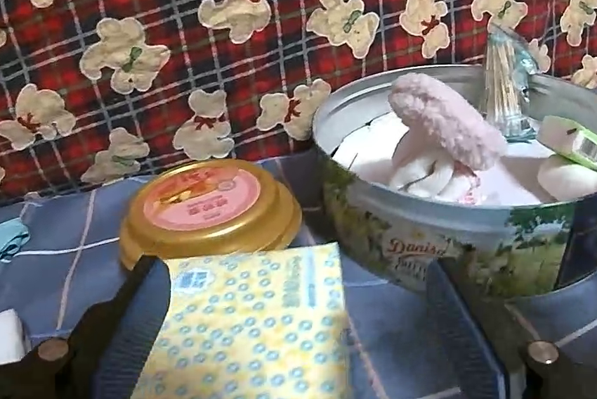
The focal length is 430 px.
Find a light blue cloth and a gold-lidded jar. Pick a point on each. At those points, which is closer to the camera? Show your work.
Light blue cloth: at (0, 243), depth ≈ 29.7 cm
Gold-lidded jar: at (211, 205), depth ≈ 25.9 cm
Depths: 25.9 < 29.7
Answer: gold-lidded jar
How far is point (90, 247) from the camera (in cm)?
31.1
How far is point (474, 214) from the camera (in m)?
0.203
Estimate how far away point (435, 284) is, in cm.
10.5
